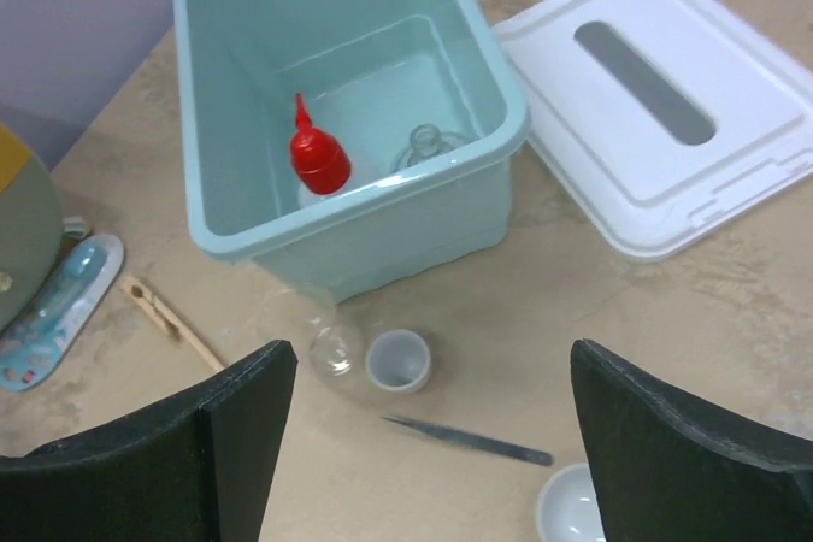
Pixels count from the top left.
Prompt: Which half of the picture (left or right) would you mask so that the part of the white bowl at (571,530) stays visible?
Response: Left

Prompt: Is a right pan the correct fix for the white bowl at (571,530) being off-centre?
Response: Yes

